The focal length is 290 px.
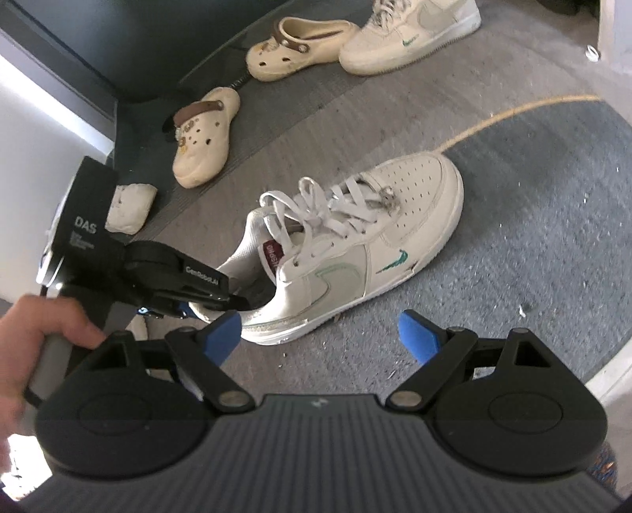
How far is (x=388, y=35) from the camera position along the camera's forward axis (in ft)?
1.08

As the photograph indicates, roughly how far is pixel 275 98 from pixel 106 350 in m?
0.51

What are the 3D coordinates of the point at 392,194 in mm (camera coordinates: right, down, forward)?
(58, -46, 241)

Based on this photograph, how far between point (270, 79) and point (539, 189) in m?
0.49

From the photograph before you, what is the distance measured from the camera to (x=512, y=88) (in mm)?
277

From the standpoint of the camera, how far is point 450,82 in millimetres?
322

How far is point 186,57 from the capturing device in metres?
0.79

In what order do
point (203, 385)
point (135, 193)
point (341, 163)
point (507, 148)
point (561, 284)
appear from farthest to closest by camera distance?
point (135, 193) > point (341, 163) > point (507, 148) > point (561, 284) > point (203, 385)

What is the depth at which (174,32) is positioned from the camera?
70.1cm

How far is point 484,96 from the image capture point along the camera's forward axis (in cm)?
29.2

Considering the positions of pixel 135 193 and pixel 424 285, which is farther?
pixel 135 193

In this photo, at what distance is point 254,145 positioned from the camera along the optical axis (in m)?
0.44

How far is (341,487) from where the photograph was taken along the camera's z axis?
36 millimetres

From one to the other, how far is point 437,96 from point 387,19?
0.14 m

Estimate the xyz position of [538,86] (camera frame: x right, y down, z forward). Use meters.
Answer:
(0.278, -0.211, 0.260)

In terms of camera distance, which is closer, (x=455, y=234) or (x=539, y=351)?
(x=539, y=351)

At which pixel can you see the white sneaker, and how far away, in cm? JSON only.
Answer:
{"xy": [356, 245], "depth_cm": 23.3}

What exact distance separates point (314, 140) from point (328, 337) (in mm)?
259
